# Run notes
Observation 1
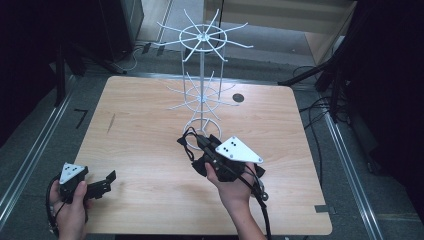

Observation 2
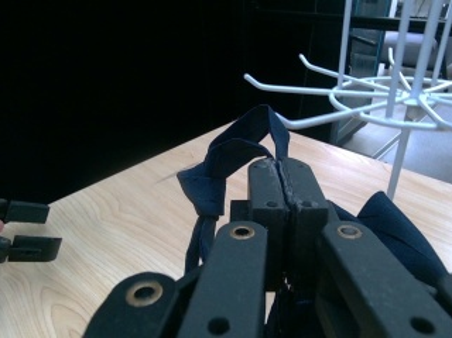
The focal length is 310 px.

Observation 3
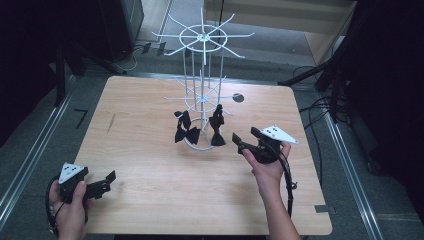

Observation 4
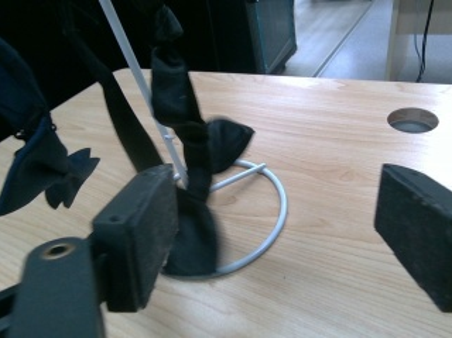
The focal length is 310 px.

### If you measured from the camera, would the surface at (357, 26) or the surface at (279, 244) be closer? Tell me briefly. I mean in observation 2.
Going with the surface at (279, 244).

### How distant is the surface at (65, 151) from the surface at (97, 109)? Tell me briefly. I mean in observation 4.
It comes to 34.5 cm.

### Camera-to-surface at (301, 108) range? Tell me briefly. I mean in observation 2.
It's 141.4 cm away.

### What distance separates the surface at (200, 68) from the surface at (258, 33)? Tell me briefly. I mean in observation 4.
Around 35.7 cm.

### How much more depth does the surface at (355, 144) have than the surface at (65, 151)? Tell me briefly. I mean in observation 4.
The surface at (355, 144) is farther by 10.9 cm.

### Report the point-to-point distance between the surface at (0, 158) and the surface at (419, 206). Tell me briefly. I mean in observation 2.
Looks like 103.5 cm.

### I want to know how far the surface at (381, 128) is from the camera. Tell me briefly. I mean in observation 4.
About 31.3 cm.

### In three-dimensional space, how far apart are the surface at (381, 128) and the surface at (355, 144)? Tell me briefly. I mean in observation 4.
It comes to 3.9 cm.

